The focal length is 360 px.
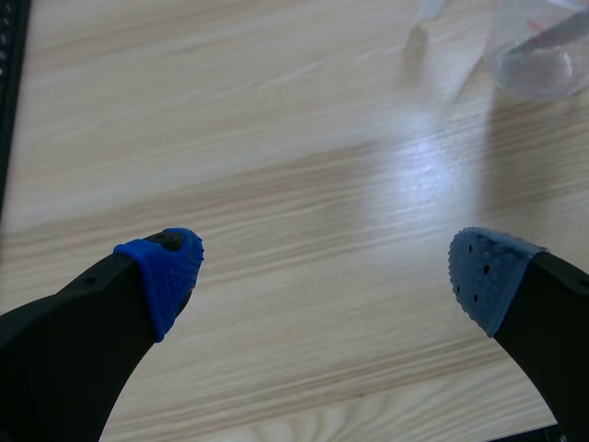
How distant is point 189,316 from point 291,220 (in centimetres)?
9.2

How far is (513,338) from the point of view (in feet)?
0.303

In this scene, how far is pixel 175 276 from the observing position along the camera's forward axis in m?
0.103

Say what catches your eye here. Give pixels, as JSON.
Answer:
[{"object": "clear cup", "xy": [543, 54]}]

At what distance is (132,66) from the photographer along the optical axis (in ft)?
1.026

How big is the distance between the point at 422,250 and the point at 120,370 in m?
0.194

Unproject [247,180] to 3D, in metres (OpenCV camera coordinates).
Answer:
(-0.037, -0.034, 0.264)

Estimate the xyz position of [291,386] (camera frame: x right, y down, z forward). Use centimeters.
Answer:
(-0.4, 9.4, 21.4)

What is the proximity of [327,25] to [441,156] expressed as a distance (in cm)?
15.4

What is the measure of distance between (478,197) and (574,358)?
18.5cm

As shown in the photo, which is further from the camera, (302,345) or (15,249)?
(15,249)

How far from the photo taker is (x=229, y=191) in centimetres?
26.2

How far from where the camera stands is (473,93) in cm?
27.0

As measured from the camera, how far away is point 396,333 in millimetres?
218

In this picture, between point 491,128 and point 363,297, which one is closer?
point 363,297

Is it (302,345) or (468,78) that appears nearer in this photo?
(302,345)

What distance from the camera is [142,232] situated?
0.258 m

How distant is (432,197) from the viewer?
245 mm
